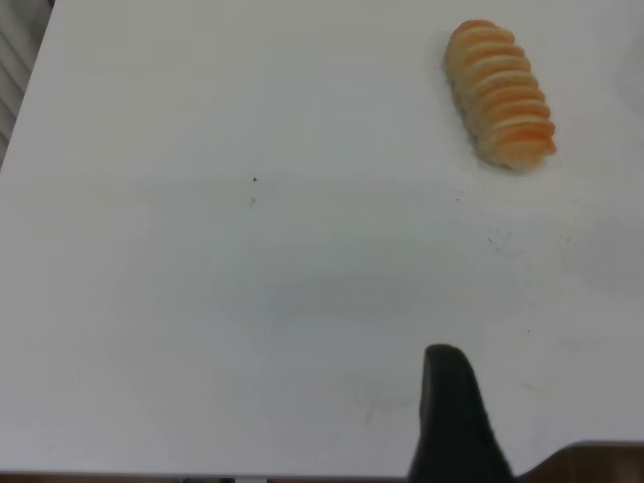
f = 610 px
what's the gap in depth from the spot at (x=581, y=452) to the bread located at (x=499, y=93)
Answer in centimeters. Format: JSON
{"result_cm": 8.4}
